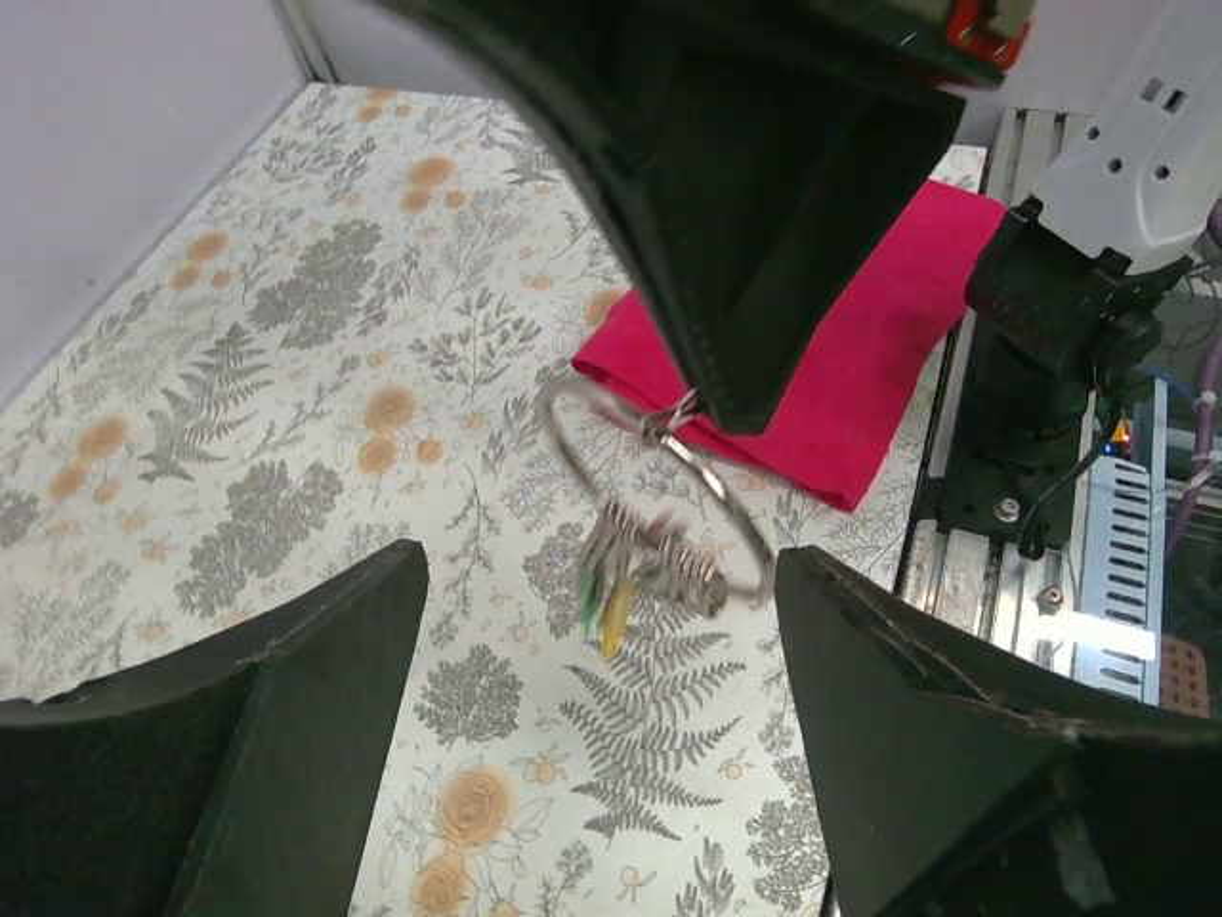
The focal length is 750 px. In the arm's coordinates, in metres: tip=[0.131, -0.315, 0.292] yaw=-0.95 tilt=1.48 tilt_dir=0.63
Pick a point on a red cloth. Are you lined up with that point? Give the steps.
Red cloth: at (829, 434)
Going straight down, the gripper lands at: (676, 813)
Gap right in the image ≈ 0.109 m
Gap up in the image ≈ 0.212 m
Image right, in the arm's axes = (cos(yaw), sin(yaw)) = (cos(-0.95), sin(-0.95)) = (0.582, -0.813)
Image up, in the arm's axes = (-sin(yaw), cos(yaw)) = (0.813, 0.582)
Move = gap right × image right + gap up × image up = 0.109 × (0.582, -0.813) + 0.212 × (0.813, 0.582) = (0.236, 0.035) m
Target = tip + move = (0.131, -0.315) + (0.236, 0.035) = (0.367, -0.280) m
Distance to move = √(0.236² + 0.035²) = 0.239 m
Lined up (within 0.02 m)? 0.239 ≥ 0.02, so no
